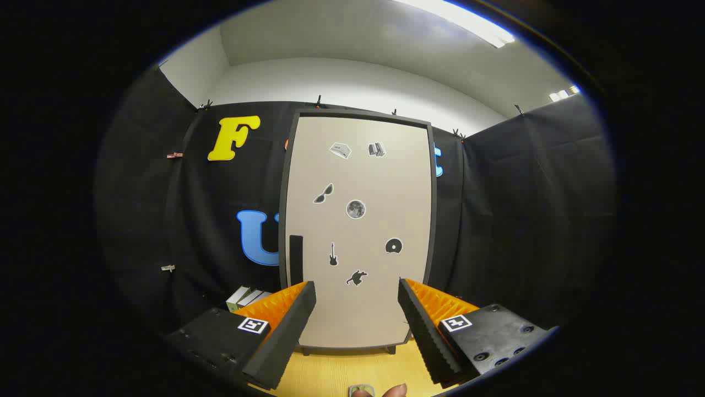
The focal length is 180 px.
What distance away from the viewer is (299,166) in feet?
1.304

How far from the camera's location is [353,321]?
0.391 metres

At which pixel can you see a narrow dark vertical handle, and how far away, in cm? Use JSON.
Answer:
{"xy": [295, 258], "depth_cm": 36.7}

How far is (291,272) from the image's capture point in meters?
0.370

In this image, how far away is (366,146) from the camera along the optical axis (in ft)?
1.376

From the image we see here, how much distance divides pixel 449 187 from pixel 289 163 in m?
1.071

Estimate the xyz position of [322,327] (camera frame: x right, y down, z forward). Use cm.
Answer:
(-9.4, 38.1, 38.0)

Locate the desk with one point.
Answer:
(330, 375)

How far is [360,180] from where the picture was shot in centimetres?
41.2

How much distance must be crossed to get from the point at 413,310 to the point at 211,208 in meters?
1.022

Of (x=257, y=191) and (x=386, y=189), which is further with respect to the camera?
(x=257, y=191)

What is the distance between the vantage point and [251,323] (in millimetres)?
62

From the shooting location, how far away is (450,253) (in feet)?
3.705

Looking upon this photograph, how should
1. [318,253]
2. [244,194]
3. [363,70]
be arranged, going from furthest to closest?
[363,70] > [244,194] > [318,253]

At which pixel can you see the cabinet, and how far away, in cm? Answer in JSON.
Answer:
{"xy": [358, 231], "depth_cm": 40.4}

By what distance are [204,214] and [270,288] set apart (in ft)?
1.881

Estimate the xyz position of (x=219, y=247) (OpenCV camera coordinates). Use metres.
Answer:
(-0.718, 0.248, 0.719)

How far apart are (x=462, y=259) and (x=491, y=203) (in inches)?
17.35

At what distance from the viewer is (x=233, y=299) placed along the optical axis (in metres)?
0.425

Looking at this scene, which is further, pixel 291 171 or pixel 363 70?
pixel 363 70
